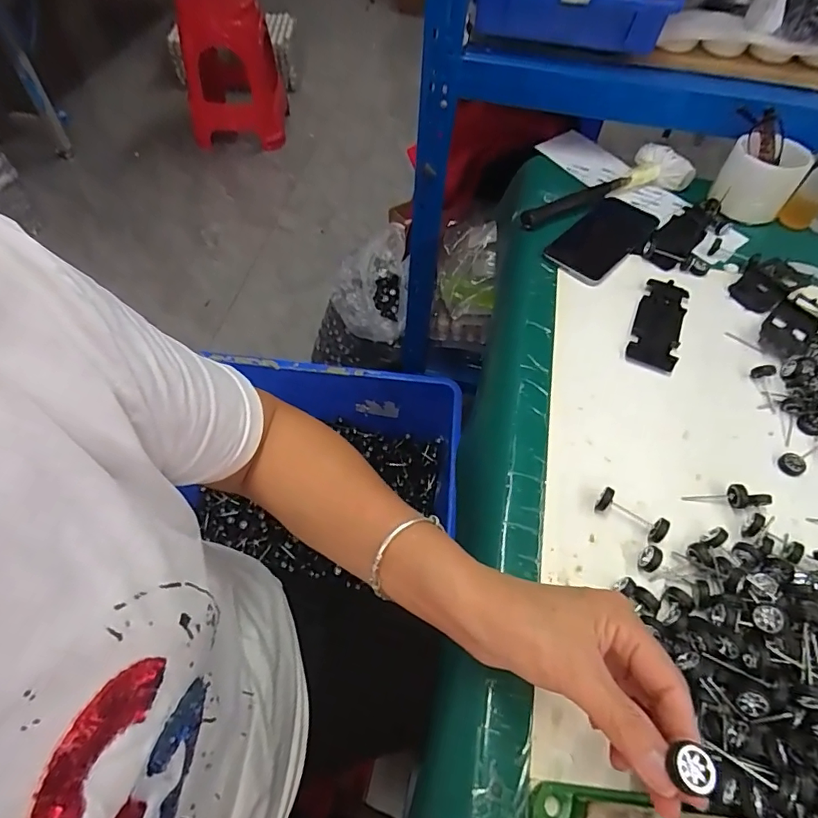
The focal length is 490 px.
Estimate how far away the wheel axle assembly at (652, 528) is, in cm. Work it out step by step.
Opposite edges: (598, 498), (666, 536)
Real size parallel to the image plane ≈ 6.3 cm
Apparent size = √((666 − 598)² + (536 − 498)²) = 78 px
Depth = focal length × real size ÷ apparent size = 490 × 6.3 ÷ 78 = 39.6 cm
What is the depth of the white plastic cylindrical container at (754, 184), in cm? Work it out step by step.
Opposite edges: (785, 137), (738, 222)
Real size parallel to the image plane ≈ 12.3 cm
Apparent size = √((785 − 738)² + (222 − 137)²) = 97 px
Depth = focal length × real size ÷ apparent size = 490 × 12.3 ÷ 97 = 62.1 cm
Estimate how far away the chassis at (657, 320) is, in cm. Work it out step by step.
Opposite edges: (671, 281), (648, 367)
Real size parallel to the image plane ≈ 9.5 cm
Apparent size = √((671 − 648)² + (367 − 281)²) = 89 px
Depth = focal length × real size ÷ apparent size = 490 × 9.5 ÷ 89 = 52.3 cm
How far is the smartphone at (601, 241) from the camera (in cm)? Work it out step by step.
Opposite edges: (568, 272), (641, 209)
Real size parallel to the image plane ≈ 11.7 cm
Apparent size = √((641 − 568)² + (272 − 209)²) = 96 px
Depth = focal length × real size ÷ apparent size = 490 × 11.7 ÷ 96 = 59.7 cm
